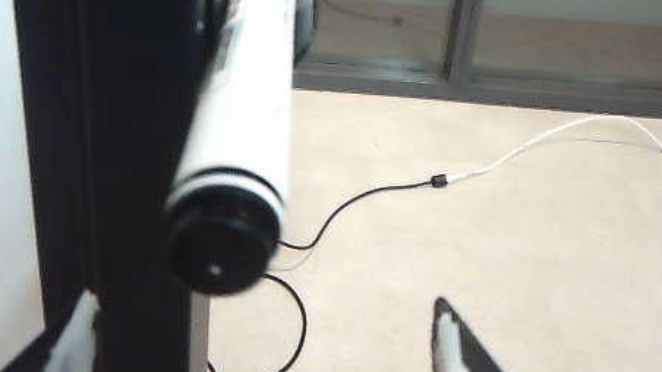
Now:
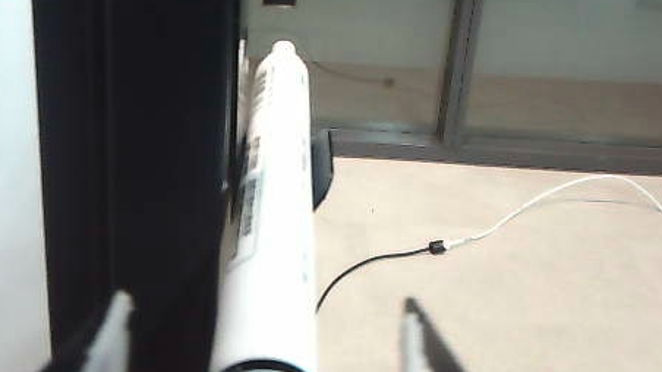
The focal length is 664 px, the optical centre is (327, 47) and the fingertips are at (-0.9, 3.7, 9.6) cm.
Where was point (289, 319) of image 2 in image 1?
[258, 138]
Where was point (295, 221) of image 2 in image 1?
[272, 64]
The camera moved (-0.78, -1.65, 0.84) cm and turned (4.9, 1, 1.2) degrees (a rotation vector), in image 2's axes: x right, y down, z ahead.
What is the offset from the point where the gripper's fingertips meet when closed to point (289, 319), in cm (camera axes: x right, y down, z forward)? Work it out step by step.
Same point in image 1: (258, 138)
Lens distortion: small
With the camera's turn undone = (258, 138) rotated by (-4.9, -1, -1.2) degrees = (248, 199)
Disparity in y = 199 - 319 = -120 px
Pixels from centre = 199 - 47 = 152 px
Depth = (focal length × move down - pixels from centre × move ahead) / disparity = (664 × (-1.65) - 152 × 0.84) / (-120) = (-1095.6 - 127.68) / (-120) = -1223.28 / (-120) = 10.2 cm
Right of the camera = (x - centre x) × depth / focal length = (289 - 327) × 10.2 / 664 = -0.6 cm
Down from the camera = (y - centre y) × depth / focal length = (319 - 47) × 10.2 / 664 = 4.2 cm
Offset = (right, down, depth) - fingertips = (-0.6, 4.2, 10.2) - (-0.9, 3.7, 9.6) = (0.3, 0.5, 0.6) cm
Would closing now pinch that exact spot? yes
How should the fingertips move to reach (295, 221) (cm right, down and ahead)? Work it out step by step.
Same point in image 1: (272, 64)
Lens distortion: small
With the camera's turn undone = (272, 64) rotated by (-4.9, -1, -1.2) degrees = (261, 122)
Disparity in y = 122 - 221 = -99 px
Pixels from centre = 122 - 47 = 75 px
Depth = (focal length × move down - pixels from centre × move ahead) / disparity = (664 × (-1.65) - 75 × 0.84) / (-99) = (-1095.6 - 63) / (-99) = -1158.6 / (-99) = 11.7 cm
Right of the camera = (x - centre x) × depth / focal length = (295 - 327) × 11.7 / 664 = -0.6 cm
Down from the camera = (y - centre y) × depth / focal length = (221 - 47) × 11.7 / 664 = 3.1 cm
Offset = (right, down, depth) - fingertips = (-0.6, 3.1, 11.7) - (-0.9, 3.7, 9.6) = (0.3, -0.6, 2.1) cm
Would closing now pinch that exact spot? no
